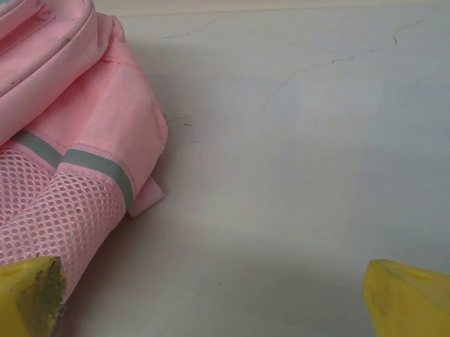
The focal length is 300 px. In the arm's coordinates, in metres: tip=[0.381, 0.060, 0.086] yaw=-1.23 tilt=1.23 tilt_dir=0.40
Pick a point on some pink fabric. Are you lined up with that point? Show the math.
Pink fabric: at (81, 97)
Spot straight below the gripper: (237, 335)
Error right in the image ≈ -0.084 m
Error up in the image ≈ 0.121 m
Image right, in the arm's axes = (cos(yaw), sin(yaw)) = (cos(-1.23), sin(-1.23)) = (0.334, -0.942)
Image up, in the arm's axes = (-sin(yaw), cos(yaw)) = (0.942, 0.334)
Move = error right × image right + error up × image up = -0.084 × (0.334, -0.942) + 0.121 × (0.942, 0.334) = (0.086, 0.120) m
New position = tip + move = (0.381, 0.060) + (0.086, 0.120) = (0.467, 0.180) m
Length of the move = √(0.086² + 0.120²) = 0.148 m
Lined up (within 0.02 m)? 0.148 ≥ 0.02, so no
